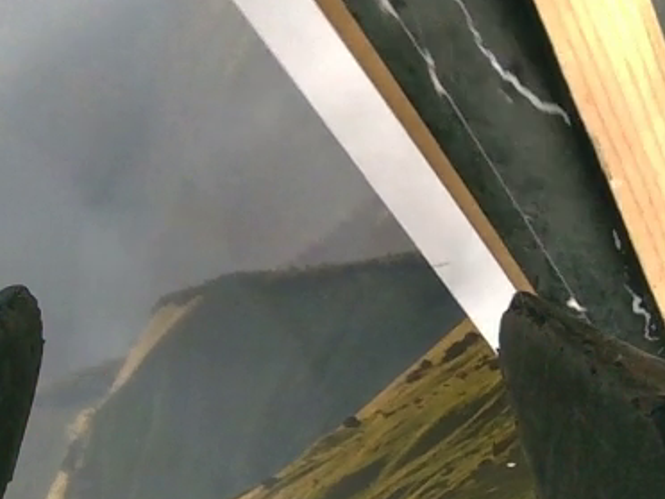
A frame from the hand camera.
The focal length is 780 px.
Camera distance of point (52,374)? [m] It's 0.185 metres away.
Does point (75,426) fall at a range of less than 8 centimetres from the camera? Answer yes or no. no
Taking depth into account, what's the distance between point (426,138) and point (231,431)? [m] My estimate is 0.090 metres.
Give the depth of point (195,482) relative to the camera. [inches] 8.0 inches from the camera.
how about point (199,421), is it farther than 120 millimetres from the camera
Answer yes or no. yes
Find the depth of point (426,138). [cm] I'd estimate 15.4 centimetres.
